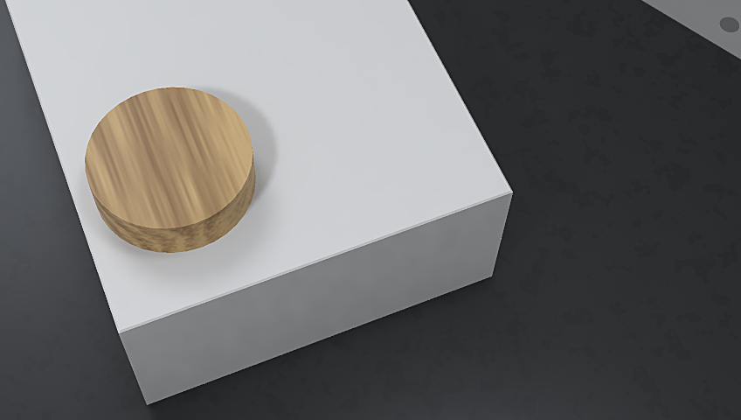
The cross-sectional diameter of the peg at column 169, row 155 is 44 millimeters.
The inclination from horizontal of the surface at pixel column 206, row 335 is 90 degrees.
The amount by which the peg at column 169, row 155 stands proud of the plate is 13 millimeters.
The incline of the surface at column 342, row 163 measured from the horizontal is 0 degrees.
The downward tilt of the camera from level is 60 degrees.
